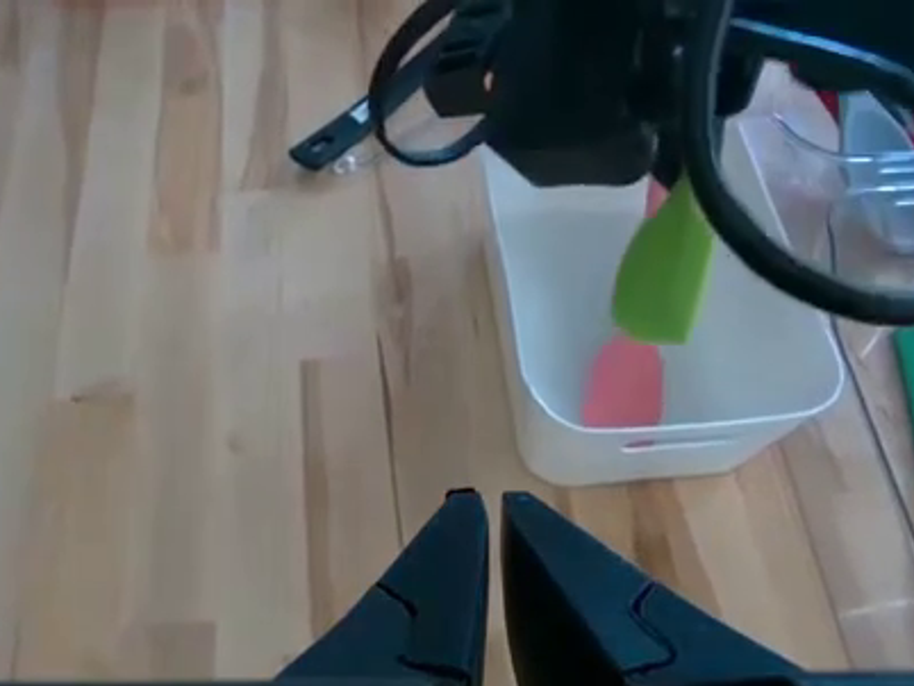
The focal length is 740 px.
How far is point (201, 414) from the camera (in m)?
0.387
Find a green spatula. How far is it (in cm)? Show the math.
Position in the image: (669, 251)
Opposite edges: (627, 249), (705, 273)
Size in the image = √((705 - 627)² + (273 - 249)²) = 82 px
True size ≈ 3.5 cm
Depth = focal length × true size / size in the image = 740 × 3.5 / 82 = 31.6 cm
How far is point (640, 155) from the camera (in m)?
0.223
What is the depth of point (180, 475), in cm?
37.0
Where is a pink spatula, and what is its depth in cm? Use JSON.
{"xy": [624, 387], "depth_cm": 38.4}
